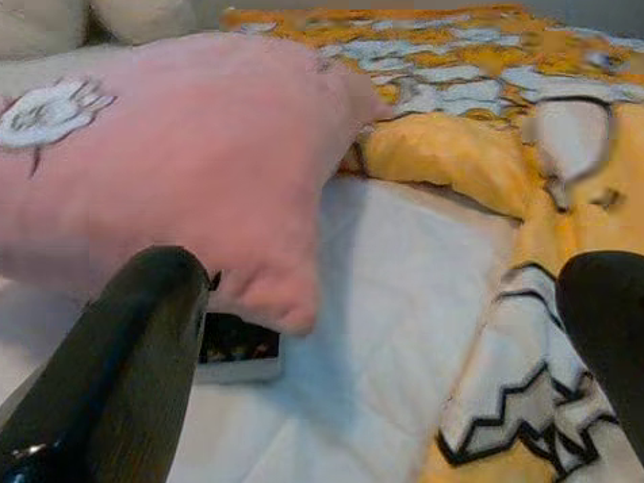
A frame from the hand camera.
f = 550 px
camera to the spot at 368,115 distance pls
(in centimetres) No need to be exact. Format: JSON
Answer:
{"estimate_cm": 56}
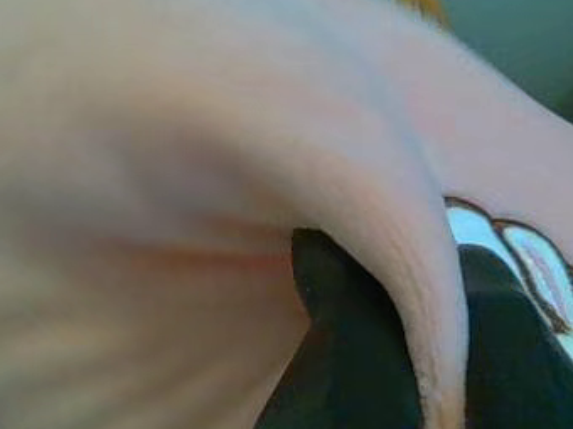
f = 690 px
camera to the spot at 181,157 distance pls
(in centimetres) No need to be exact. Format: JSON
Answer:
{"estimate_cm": 9}
